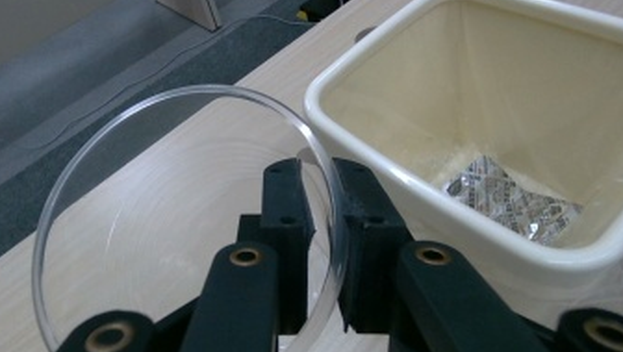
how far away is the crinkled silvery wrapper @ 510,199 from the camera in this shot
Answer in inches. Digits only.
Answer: 12.5
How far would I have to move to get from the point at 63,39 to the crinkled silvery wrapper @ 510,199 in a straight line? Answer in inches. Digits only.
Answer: 88.8
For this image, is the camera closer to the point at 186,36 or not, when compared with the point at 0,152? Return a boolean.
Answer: False
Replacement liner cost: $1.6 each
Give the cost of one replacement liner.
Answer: $1.6
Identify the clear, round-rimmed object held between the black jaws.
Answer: It is a transparent container, like a clear plastic cup or bowl.
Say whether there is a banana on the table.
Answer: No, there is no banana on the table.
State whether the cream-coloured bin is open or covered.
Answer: The cream-coloured bin is open at the top.
